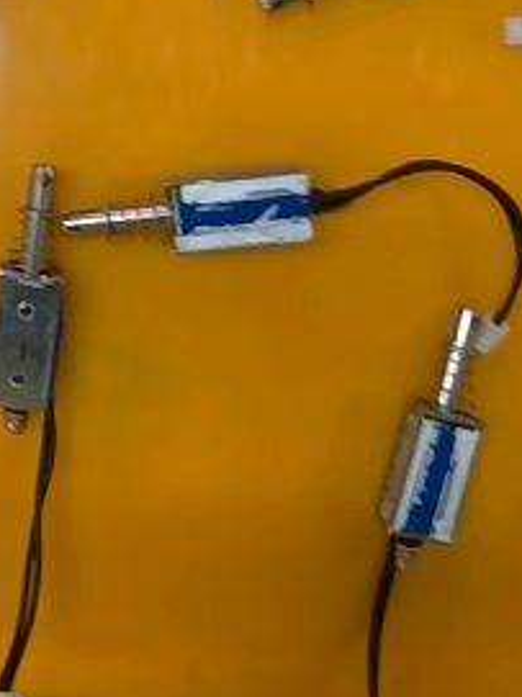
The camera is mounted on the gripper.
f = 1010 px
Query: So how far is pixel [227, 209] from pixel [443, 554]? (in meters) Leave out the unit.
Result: 0.102
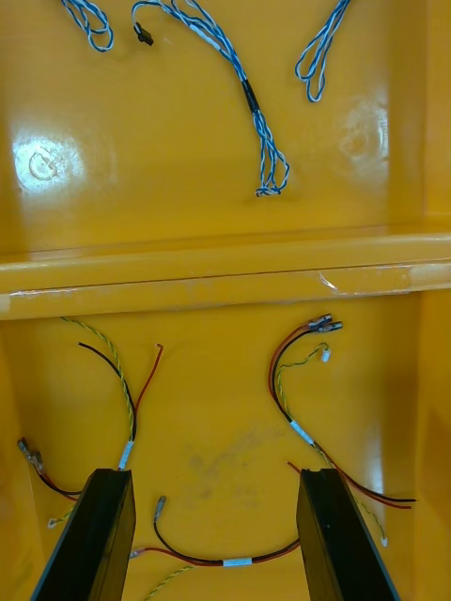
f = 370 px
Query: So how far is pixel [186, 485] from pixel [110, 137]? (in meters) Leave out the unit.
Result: 0.258
